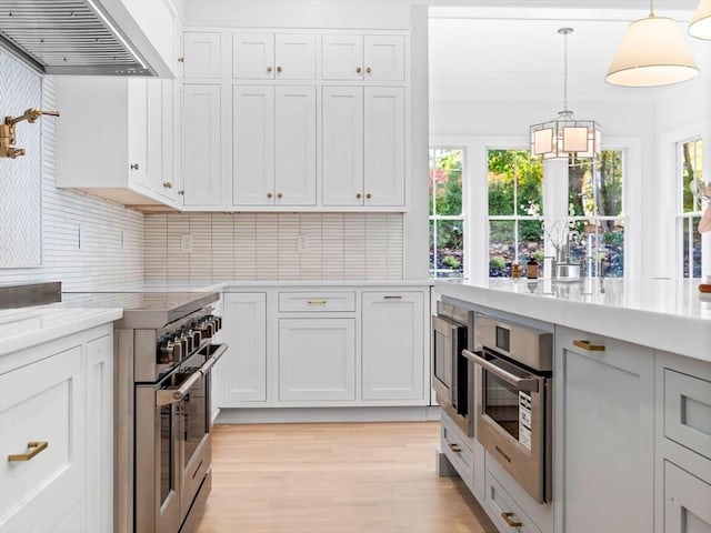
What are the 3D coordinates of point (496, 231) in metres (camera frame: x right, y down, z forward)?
(1.62, -0.40, 7.14)

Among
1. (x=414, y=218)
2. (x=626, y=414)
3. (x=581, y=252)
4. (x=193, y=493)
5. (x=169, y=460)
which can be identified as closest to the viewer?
(x=626, y=414)

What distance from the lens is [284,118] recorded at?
4156mm

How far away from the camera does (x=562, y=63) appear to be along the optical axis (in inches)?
236

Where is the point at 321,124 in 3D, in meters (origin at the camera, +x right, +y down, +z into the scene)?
(-0.23, -0.95, 4.16)

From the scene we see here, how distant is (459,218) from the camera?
7043 millimetres

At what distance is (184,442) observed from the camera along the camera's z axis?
77.3 inches

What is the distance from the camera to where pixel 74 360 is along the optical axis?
4.38 feet

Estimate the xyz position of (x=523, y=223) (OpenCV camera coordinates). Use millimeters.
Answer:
(1957, -497, 7195)

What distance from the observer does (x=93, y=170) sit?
9.22 ft

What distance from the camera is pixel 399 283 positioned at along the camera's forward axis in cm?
396

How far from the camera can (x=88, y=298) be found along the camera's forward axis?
212cm

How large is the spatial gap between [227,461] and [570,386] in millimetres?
2149

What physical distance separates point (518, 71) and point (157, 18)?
14.6 ft

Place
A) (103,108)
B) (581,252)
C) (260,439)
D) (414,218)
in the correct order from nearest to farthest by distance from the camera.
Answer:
(103,108), (260,439), (414,218), (581,252)

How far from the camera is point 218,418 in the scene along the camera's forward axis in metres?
3.98

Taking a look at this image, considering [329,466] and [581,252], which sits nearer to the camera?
[329,466]

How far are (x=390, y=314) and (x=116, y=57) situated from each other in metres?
2.28

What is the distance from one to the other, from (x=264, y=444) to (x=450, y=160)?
4515 millimetres

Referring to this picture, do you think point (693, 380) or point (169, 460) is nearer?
point (693, 380)

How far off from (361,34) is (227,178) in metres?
1.33

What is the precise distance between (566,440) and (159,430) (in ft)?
3.45

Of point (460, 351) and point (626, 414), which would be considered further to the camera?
point (460, 351)
